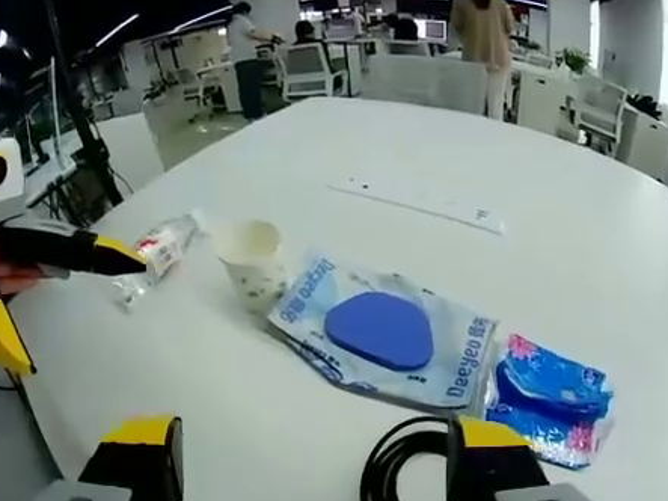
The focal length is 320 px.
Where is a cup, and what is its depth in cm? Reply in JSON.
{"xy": [249, 246], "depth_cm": 34.0}
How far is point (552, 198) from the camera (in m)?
0.439
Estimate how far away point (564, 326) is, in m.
0.268
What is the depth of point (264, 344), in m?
0.321
